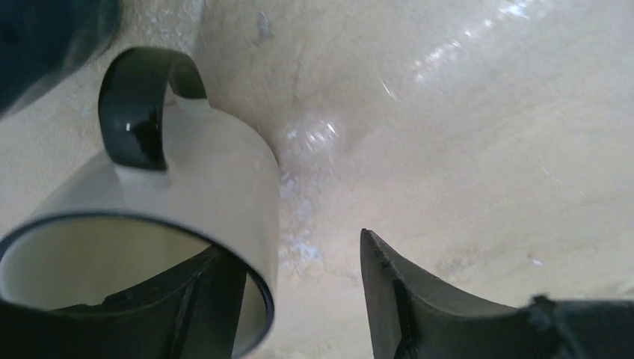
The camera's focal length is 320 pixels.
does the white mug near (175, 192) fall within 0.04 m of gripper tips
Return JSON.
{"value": false}
